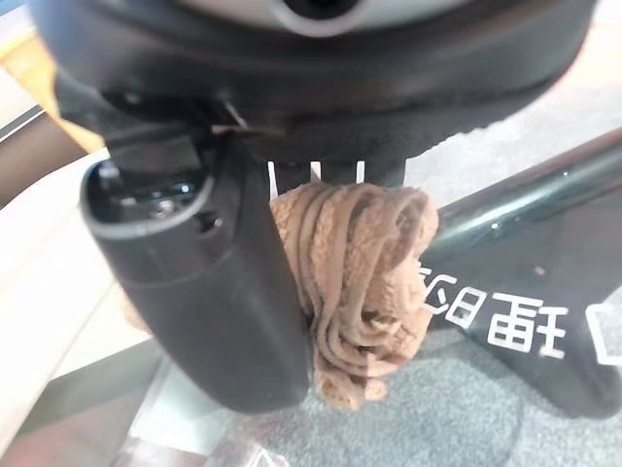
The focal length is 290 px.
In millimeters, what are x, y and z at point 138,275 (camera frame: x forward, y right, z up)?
(57, -33, -6)

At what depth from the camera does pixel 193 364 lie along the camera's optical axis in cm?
7.3

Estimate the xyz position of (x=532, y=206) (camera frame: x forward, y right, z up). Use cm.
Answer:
(15.9, 12.1, 2.0)

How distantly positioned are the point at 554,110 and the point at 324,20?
2.953ft

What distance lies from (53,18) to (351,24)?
0.135ft

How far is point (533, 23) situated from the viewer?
0.136 ft

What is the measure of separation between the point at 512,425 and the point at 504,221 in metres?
0.344

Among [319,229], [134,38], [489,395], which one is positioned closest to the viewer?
[134,38]

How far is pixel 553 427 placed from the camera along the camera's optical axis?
0.345 m

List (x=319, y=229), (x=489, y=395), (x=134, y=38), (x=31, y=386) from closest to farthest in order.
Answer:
(x=134, y=38)
(x=319, y=229)
(x=31, y=386)
(x=489, y=395)

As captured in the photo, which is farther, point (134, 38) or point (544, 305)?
point (544, 305)

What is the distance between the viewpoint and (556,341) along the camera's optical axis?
115 millimetres

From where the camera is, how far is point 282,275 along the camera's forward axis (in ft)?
0.240

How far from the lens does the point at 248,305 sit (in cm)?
6.6

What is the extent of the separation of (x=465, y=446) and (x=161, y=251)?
46.1cm

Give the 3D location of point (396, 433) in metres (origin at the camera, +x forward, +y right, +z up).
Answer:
(0.409, 0.120, -0.263)

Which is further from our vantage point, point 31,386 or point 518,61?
point 31,386

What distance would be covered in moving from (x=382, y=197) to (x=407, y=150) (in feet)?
0.049

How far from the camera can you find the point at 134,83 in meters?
0.049

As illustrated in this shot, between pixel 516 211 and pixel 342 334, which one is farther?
pixel 516 211

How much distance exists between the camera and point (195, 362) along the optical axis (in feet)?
0.238

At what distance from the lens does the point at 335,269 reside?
0.082 meters

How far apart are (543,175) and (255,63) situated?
18.2 cm
